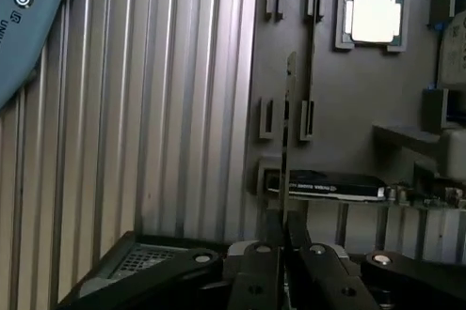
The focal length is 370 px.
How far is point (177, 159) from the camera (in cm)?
35.9
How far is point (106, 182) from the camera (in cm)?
35.9
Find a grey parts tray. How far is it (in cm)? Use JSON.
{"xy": [362, 85], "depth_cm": 34.7}
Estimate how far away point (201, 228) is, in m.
0.363
